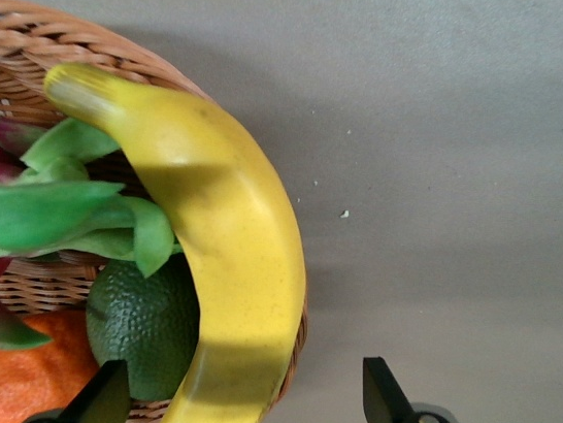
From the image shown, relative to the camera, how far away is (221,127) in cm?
11.8

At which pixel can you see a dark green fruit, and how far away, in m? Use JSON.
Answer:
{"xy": [146, 324], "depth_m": 0.172}

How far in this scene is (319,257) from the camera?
0.24m

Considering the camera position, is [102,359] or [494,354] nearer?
[102,359]

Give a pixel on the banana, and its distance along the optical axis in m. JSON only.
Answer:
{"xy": [224, 271], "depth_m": 0.123}

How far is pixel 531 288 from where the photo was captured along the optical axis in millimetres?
242

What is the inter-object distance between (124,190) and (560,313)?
262 mm

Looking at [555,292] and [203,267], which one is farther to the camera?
[555,292]

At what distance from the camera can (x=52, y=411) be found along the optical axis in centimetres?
12.2

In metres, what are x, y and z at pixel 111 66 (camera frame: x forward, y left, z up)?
(0.136, 0.058, 0.050)

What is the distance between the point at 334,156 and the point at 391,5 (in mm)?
77

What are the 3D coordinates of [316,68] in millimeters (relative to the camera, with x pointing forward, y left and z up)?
(205, -17, 73)

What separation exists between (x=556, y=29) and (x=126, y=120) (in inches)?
8.07

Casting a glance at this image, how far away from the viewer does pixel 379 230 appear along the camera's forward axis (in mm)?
232

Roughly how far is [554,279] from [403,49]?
16.3 centimetres

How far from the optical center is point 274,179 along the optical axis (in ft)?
0.41

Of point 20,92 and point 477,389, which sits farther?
point 477,389

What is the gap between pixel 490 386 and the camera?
0.27m

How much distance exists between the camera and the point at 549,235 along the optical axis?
23.1 cm
